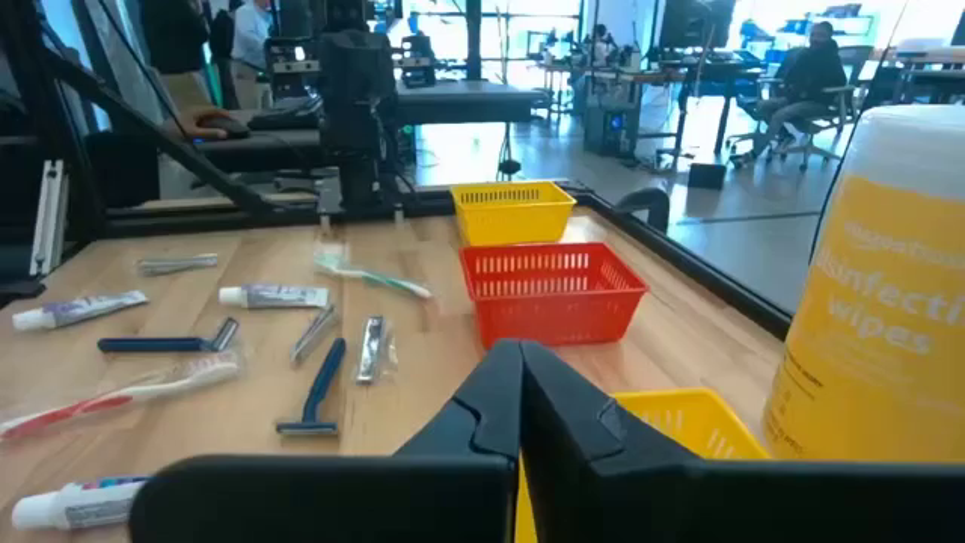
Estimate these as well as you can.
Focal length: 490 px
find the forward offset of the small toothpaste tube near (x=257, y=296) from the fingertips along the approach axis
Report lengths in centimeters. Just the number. 34.4
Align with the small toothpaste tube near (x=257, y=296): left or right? left
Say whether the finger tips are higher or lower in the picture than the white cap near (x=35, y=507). higher
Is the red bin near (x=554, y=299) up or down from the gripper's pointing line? down
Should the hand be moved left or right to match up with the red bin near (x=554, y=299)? right
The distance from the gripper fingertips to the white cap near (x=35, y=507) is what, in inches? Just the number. 11.9
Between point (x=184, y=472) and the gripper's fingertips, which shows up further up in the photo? the gripper's fingertips
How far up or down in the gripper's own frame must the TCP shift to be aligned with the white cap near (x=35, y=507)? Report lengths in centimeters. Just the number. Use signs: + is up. -14.9
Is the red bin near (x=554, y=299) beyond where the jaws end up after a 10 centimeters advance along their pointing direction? yes
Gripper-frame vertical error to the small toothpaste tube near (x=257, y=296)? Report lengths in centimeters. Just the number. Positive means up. -13.3
